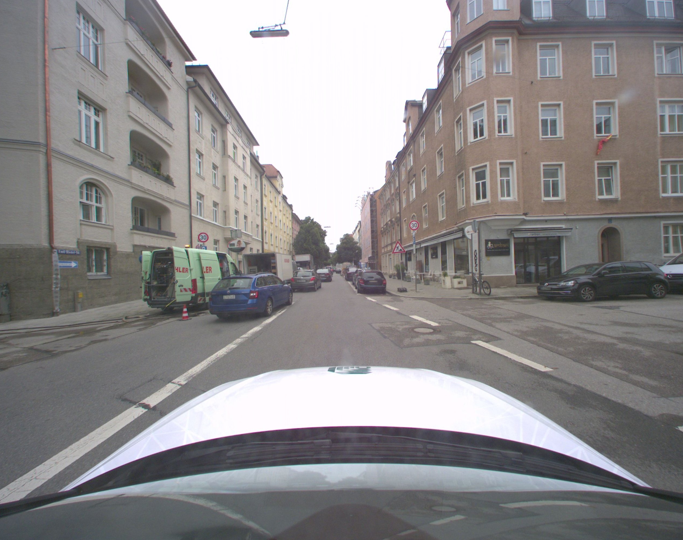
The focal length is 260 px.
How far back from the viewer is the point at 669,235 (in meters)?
14.4

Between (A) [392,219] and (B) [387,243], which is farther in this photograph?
(B) [387,243]

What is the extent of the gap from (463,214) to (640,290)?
8175 mm

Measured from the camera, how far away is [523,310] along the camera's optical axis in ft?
26.9

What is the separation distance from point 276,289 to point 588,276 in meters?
11.5

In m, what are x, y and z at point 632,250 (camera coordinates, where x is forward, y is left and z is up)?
(14.29, -16.22, 1.10)

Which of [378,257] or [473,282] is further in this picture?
[378,257]

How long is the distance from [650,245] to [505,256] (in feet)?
26.9

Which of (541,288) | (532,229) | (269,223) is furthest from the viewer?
(269,223)

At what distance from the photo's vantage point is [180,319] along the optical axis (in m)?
9.19

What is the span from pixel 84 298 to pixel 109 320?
407cm

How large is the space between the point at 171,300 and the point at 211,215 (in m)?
16.1

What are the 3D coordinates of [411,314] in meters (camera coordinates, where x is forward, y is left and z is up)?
(8.14, -2.19, -1.36)

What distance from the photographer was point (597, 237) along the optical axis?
1429cm

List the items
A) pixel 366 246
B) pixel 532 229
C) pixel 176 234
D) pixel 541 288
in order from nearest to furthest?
pixel 541 288, pixel 532 229, pixel 176 234, pixel 366 246

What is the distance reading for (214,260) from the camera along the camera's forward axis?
12019 millimetres

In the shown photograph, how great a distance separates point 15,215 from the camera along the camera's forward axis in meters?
10.2

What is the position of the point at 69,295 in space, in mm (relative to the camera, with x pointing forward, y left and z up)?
(11318, 11471, -1057)

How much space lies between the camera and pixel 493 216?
45.3 ft

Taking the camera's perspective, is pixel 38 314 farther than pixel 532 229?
No

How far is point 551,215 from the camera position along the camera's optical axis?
14134 millimetres

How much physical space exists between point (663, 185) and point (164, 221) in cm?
3125

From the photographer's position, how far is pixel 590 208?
46.8ft
